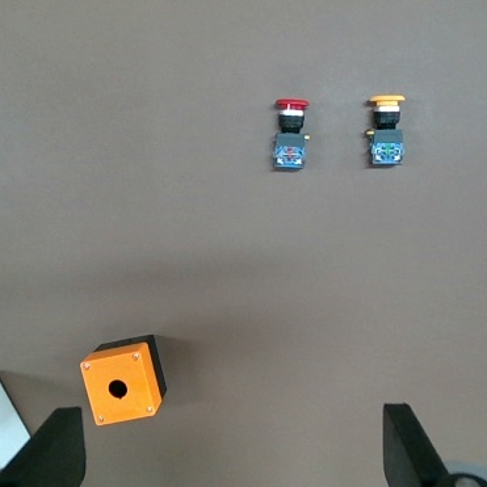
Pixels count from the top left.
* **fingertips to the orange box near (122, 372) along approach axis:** 395 mm
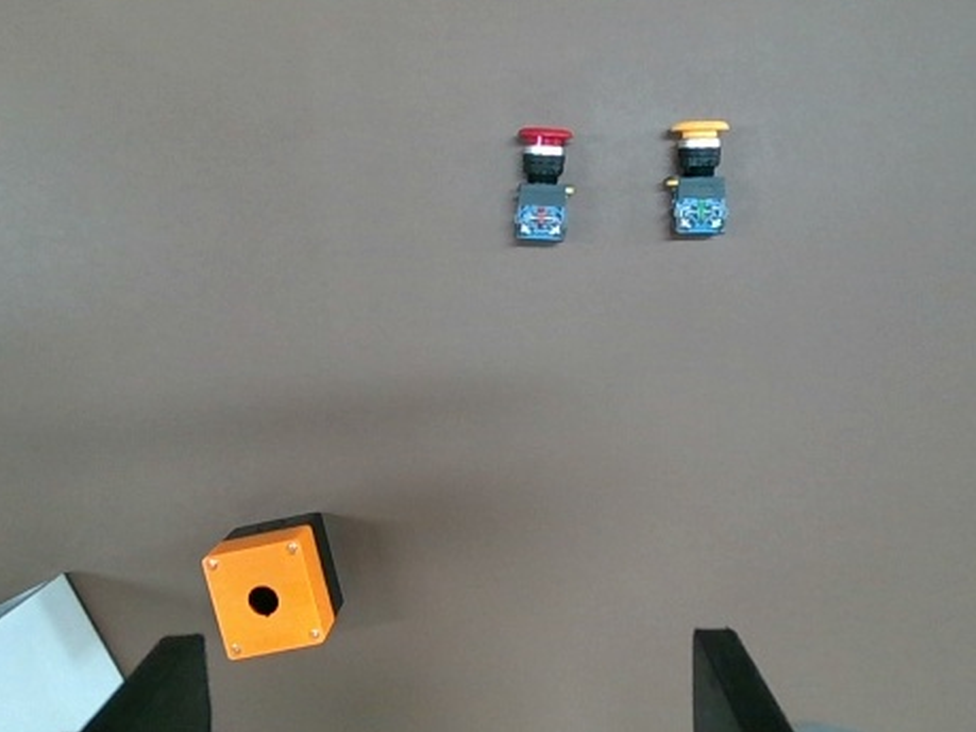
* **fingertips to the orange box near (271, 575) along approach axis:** 394 mm
